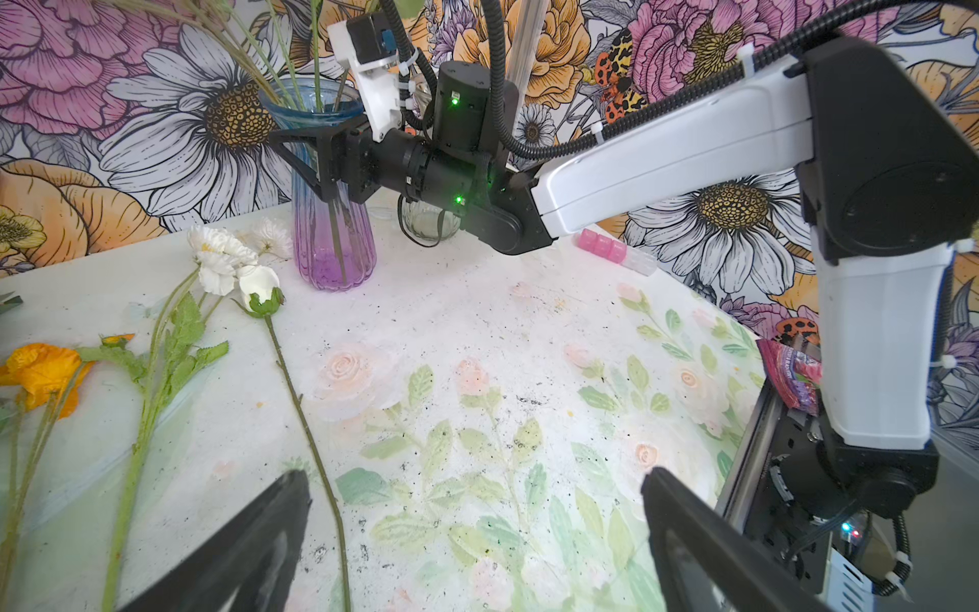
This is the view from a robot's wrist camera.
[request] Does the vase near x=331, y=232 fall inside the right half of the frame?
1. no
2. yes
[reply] 1
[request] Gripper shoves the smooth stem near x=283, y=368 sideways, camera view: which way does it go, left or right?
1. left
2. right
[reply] 1
